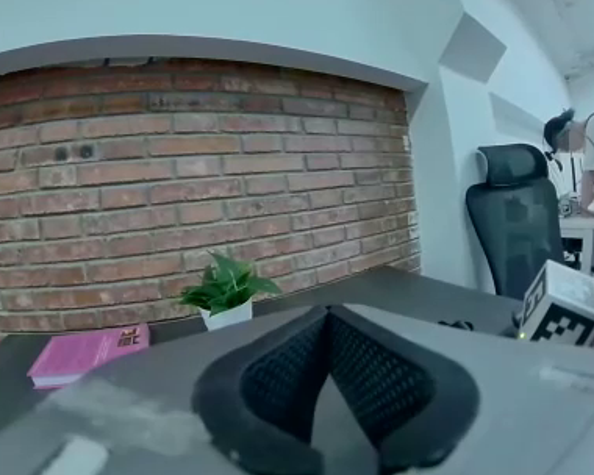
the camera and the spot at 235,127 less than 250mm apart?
no

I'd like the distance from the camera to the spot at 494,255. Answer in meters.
0.652m

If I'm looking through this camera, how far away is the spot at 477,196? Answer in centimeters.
65.7cm

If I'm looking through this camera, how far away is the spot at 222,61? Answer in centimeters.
52.6cm

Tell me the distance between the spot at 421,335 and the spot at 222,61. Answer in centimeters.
72.8cm

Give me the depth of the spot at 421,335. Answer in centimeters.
8.1cm

